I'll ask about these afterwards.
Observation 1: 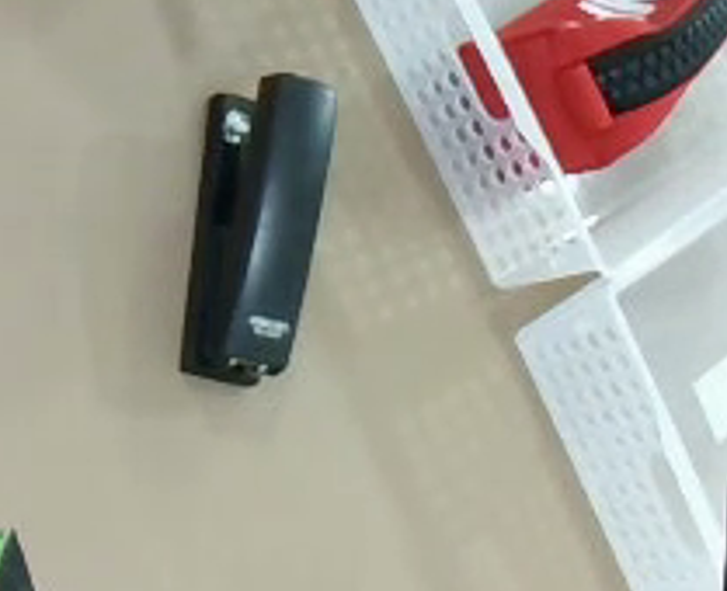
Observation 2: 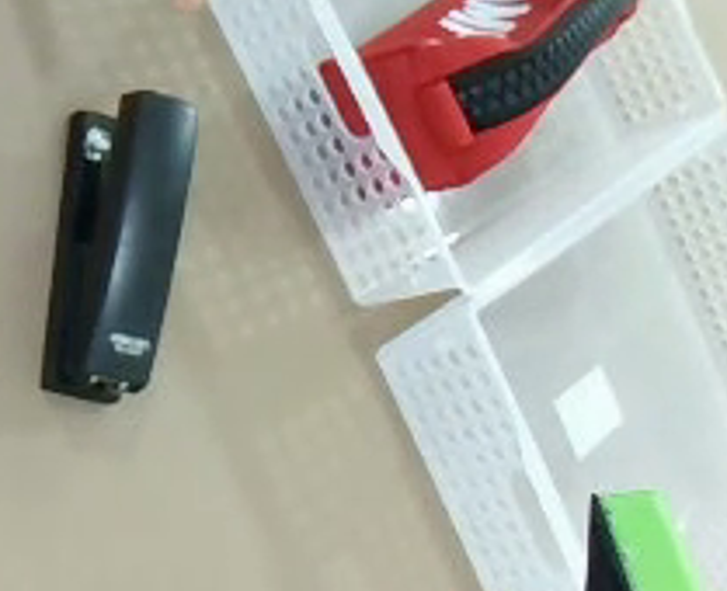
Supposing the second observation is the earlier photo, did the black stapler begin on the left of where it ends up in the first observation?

yes

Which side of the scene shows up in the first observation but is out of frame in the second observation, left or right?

left

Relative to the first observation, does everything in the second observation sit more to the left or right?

left

